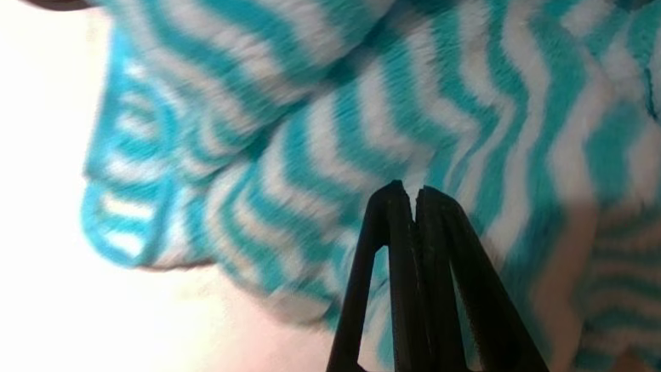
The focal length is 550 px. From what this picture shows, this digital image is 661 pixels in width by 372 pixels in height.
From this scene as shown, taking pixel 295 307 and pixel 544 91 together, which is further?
pixel 295 307

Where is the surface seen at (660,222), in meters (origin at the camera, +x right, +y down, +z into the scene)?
(0.079, 0.009, 0.124)

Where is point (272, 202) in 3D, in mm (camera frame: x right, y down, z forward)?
(-18, 5, 170)

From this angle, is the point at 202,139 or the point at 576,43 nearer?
the point at 576,43

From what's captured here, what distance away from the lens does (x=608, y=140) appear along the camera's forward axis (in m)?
0.118

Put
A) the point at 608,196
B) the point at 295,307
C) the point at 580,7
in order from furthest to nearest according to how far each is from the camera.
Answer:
the point at 295,307 > the point at 580,7 > the point at 608,196

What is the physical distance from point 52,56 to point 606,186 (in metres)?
0.235

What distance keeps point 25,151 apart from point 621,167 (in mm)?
234

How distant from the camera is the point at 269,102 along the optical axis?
0.500 feet

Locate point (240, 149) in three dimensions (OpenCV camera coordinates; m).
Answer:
(-0.028, -0.011, 0.175)

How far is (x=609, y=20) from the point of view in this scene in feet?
0.451

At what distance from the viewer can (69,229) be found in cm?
23.8

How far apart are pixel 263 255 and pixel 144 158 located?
0.205 feet

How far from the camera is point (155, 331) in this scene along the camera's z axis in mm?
227

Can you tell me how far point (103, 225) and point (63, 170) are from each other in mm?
37

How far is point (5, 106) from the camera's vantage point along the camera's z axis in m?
0.251

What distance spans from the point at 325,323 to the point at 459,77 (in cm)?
11.4

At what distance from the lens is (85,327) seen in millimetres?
229

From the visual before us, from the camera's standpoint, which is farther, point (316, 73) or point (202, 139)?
point (202, 139)

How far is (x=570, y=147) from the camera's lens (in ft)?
0.394

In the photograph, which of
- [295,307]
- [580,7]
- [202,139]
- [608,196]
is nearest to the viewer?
[608,196]

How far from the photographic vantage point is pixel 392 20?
148mm

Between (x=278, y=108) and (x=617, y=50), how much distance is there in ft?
0.294
